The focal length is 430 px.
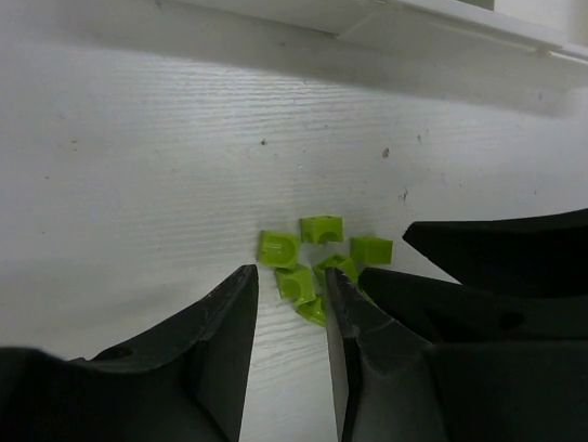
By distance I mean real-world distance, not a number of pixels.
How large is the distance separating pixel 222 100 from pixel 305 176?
5.4 centimetres

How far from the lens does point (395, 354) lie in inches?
2.86

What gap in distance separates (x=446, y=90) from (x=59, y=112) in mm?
199

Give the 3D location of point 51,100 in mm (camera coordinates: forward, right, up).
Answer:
(172, -96, 48)

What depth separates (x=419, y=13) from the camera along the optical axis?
0.168 metres

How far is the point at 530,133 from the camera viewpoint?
0.272 m

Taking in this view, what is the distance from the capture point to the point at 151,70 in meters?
0.185

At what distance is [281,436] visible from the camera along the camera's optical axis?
8.64 inches

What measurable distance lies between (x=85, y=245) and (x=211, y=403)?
0.119 meters

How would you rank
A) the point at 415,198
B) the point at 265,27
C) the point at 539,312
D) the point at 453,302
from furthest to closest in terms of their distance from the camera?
the point at 415,198 > the point at 265,27 > the point at 453,302 > the point at 539,312

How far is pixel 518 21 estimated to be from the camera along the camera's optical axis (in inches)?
7.09

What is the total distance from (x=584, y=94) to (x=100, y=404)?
13.79 inches

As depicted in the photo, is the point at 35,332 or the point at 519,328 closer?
the point at 519,328

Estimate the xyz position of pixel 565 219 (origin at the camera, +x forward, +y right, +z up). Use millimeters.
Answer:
(158, 105, 1)

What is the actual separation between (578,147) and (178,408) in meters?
0.327

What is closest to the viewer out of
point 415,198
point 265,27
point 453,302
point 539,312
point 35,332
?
point 539,312

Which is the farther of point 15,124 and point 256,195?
point 256,195

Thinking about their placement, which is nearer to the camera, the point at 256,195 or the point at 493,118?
the point at 256,195

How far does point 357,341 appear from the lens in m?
0.081

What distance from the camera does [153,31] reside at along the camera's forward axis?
0.184 m

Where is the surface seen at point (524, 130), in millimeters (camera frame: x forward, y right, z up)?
(271, 151, 59)

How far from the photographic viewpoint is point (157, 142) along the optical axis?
18.7cm

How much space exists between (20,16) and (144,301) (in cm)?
12.2
